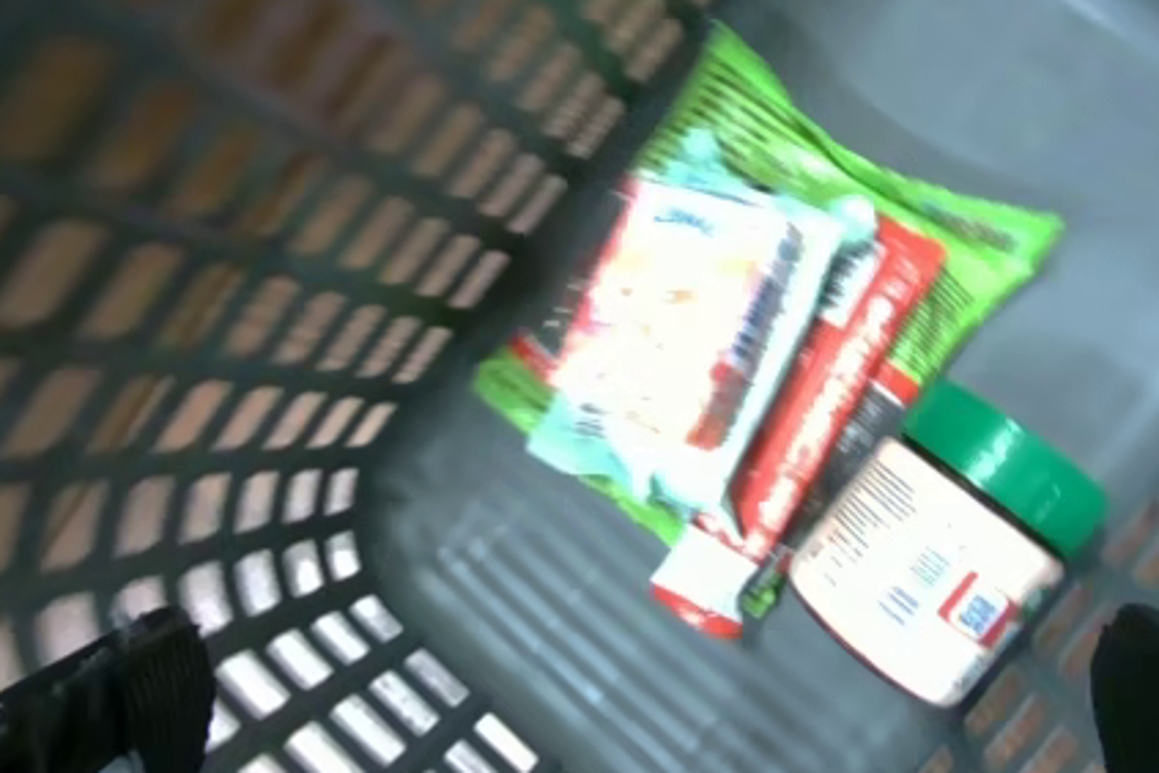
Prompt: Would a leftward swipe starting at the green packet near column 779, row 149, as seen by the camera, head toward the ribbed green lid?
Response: No.

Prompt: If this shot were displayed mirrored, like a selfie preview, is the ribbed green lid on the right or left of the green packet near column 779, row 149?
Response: Left.

